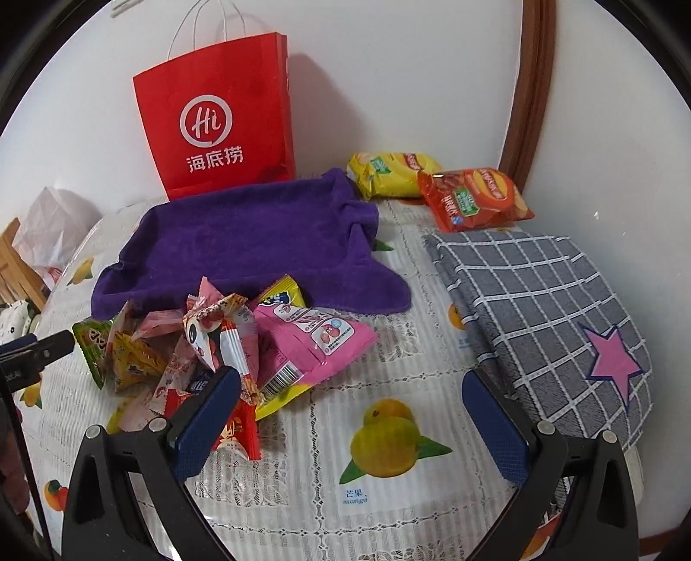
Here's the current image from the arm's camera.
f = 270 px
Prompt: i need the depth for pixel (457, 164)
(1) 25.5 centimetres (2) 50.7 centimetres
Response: (2) 50.7 centimetres

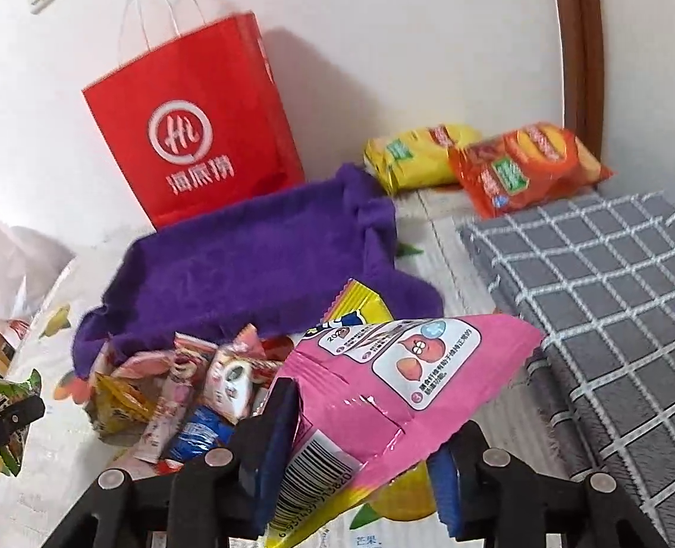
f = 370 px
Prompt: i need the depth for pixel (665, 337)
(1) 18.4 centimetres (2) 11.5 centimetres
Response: (1) 18.4 centimetres

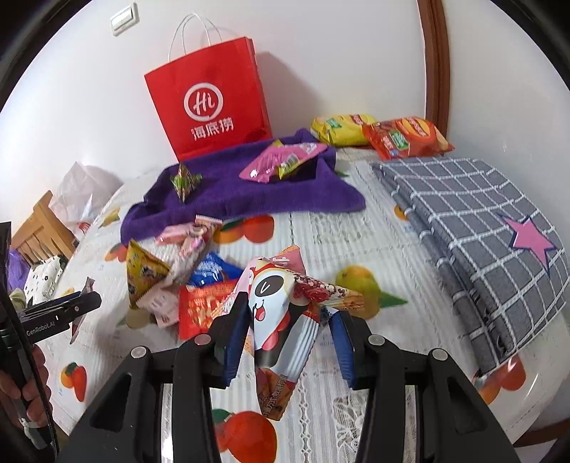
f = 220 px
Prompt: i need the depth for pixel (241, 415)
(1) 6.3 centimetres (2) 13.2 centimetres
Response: (2) 13.2 centimetres

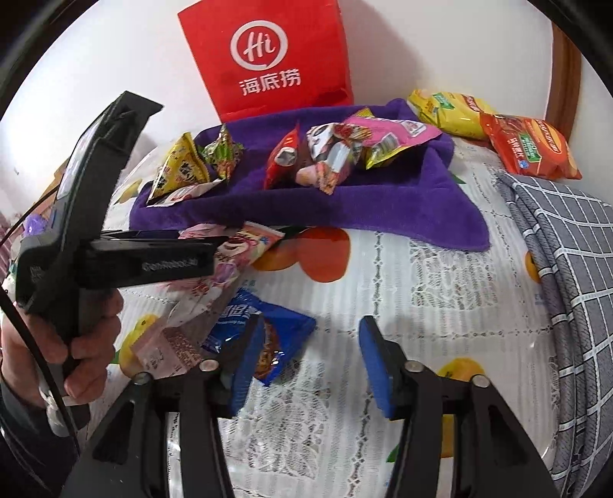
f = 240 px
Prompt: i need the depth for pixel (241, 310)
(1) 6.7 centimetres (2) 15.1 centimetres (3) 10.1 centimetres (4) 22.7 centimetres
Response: (2) 15.1 centimetres

